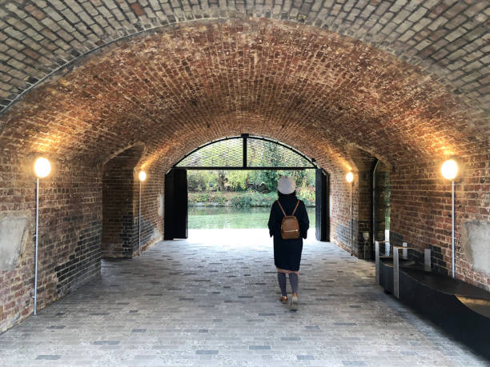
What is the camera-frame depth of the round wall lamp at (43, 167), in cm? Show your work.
Opposite edges: (41, 156), (41, 178)
Physical span parallel to the image plane: about 32.9 cm
Apparent span = 178 - 156 = 22 px
Focal length: about 360 px
Distance = focal length * physical span / apparent span = 360 * 32.9 / 22 = 538.4 cm
